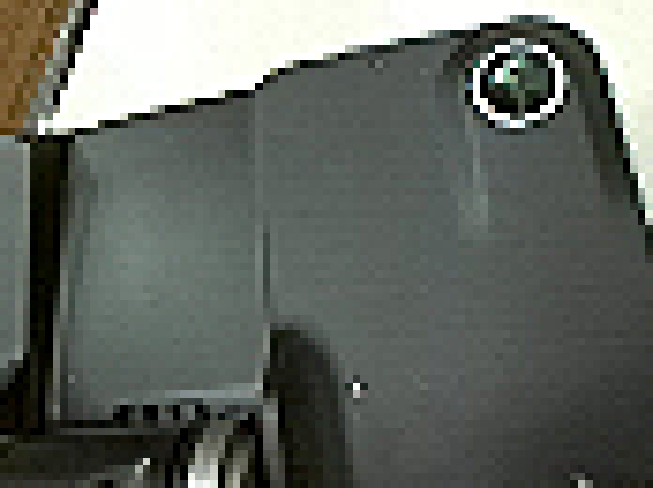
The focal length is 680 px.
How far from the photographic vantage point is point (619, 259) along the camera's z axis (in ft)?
1.32

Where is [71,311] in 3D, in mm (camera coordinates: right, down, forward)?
(-197, 52, 509)

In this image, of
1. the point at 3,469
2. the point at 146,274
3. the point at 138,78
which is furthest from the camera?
the point at 138,78

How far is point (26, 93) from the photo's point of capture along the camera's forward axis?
2.717ft

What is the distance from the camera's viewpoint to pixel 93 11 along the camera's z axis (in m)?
0.81

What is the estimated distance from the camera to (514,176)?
41.9 cm

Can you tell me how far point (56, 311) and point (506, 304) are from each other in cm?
32.8

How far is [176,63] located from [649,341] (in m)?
0.58

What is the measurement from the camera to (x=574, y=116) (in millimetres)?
414

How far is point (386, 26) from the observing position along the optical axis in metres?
0.72

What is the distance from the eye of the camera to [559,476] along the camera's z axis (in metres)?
0.39

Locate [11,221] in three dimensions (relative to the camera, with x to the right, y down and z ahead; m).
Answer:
(-0.246, -0.017, 0.507)

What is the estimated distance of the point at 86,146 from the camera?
0.55 m

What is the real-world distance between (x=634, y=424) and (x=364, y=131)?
22.5 centimetres

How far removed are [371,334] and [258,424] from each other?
8.5 cm

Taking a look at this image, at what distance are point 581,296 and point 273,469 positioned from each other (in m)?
0.20

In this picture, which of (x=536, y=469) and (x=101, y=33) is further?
(x=101, y=33)

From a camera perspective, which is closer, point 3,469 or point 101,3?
point 3,469

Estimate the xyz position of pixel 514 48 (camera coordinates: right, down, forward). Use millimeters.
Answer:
(113, -120, 422)

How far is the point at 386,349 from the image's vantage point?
41.4 centimetres

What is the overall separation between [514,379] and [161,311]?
245 millimetres

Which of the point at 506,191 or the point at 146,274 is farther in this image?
the point at 146,274

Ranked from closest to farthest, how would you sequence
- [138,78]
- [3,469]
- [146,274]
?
1. [3,469]
2. [146,274]
3. [138,78]
